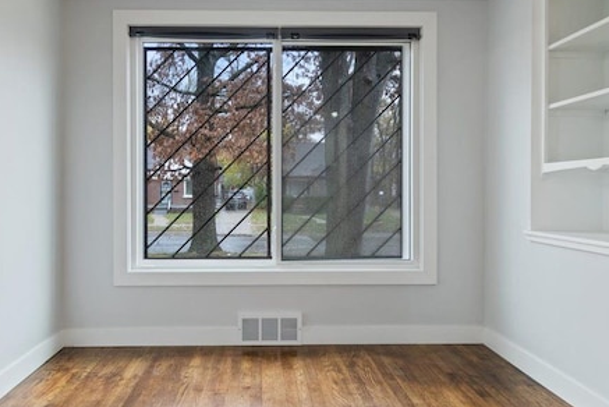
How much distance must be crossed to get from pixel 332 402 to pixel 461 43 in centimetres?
234

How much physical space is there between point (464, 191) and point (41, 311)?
2669 millimetres

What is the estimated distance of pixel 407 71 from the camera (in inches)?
141

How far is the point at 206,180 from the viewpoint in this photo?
3484mm

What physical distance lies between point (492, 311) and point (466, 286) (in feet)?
0.72

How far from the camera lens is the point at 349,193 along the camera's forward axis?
3583mm

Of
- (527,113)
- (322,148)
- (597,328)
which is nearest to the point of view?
(597,328)

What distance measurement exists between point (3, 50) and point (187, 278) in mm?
1647

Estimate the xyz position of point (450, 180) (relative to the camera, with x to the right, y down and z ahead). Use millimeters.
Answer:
(929, -149, 3533)

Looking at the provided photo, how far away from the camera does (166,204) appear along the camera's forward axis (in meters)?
3.47

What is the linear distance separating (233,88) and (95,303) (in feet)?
5.33

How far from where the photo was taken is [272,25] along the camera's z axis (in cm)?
338

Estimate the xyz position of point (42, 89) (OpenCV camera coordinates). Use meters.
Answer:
(-1.48, -0.64, 2.93)

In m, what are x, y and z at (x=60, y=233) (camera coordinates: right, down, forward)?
(-1.51, 0.19, 3.25)

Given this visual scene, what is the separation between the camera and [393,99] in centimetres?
361

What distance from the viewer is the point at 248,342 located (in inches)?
134

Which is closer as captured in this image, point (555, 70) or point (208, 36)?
point (555, 70)

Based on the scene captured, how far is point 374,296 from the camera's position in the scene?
350 centimetres

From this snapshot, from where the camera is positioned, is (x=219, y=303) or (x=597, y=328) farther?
(x=219, y=303)

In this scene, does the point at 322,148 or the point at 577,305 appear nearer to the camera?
the point at 577,305

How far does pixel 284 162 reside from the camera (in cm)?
352

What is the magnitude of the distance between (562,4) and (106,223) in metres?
2.83

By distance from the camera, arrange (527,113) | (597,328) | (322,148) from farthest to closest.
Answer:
(322,148), (527,113), (597,328)
